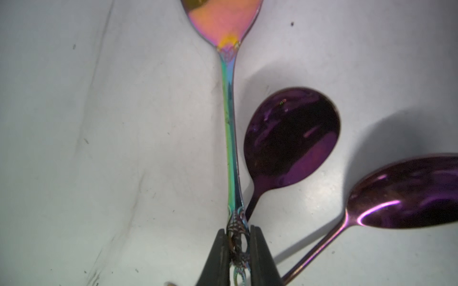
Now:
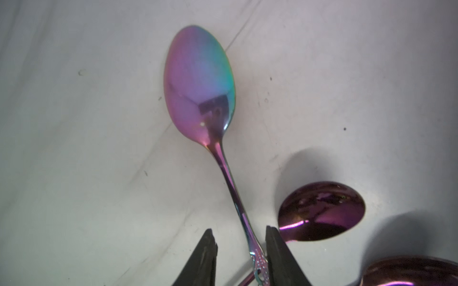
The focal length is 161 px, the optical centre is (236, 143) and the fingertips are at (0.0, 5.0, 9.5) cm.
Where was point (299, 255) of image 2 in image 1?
[273, 203]
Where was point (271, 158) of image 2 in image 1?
[212, 88]
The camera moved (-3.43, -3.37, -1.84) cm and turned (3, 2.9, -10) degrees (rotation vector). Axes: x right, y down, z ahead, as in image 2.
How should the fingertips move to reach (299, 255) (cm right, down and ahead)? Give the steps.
In image 1: (273, 203)
Lens distortion: small
Without the rotation = (273, 203) rotated by (-3, -2.9, 10) degrees = (253, 217)
Parallax in x = 253 - 299 = -46 px
Pixels from centre = 253 - 236 = 17 px
Depth = (focal length * move right - pixels from centre * move ahead) / parallax = (161 * (-3.43) - 17 * (-1.84)) / (-46) = (-552.23 - (-31.28)) / (-46) = -520.95 / (-46) = 11.3 cm
Right of the camera ~ 4.5 cm
Down from the camera ~ 7.4 cm
Offset = (right, down, depth) - fingertips = (4.5, 7.4, 11.3) - (0.0, 5.0, 9.5) = (4.5, 2.4, 1.8) cm
Is that point where the fingertips would close? no
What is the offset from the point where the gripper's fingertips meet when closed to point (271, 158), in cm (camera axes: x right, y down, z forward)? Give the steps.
In image 1: (212, 88)
Lens distortion: small
Without the rotation = (212, 88) rotated by (-3, -2.9, 10) degrees = (213, 93)
Parallax in y = 93 - 158 = -65 px
Pixels from centre = 93 - 143 = -50 px
Depth = (focal length * move down - pixels from centre * move ahead) / parallax = (161 * (-3.37) - (-50) * (-1.84)) / (-65) = (-542.57 - 92) / (-65) = -634.57 / (-65) = 9.8 cm
Right of the camera = (x - centre x) * depth / focal length = (271 - 236) * 9.8 / 161 = 2.1 cm
Down from the camera = (y - centre y) * depth / focal length = (158 - 143) * 9.8 / 161 = 0.9 cm
Offset = (right, down, depth) - fingertips = (2.1, 0.9, 9.8) - (0.0, 5.0, 9.5) = (2.1, -4.1, 0.3) cm
Is that point where the fingertips would close? no
